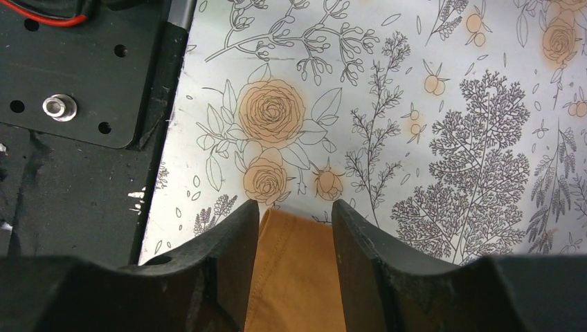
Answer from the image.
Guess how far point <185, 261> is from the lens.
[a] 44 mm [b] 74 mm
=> [b] 74 mm
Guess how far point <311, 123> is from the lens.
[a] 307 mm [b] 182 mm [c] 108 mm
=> [b] 182 mm
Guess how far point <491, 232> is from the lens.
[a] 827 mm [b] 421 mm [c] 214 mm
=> [c] 214 mm
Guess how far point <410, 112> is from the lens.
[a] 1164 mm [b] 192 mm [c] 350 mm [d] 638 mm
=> [b] 192 mm
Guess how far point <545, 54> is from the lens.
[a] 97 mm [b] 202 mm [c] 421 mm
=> [b] 202 mm
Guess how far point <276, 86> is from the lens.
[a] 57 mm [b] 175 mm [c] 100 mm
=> [b] 175 mm
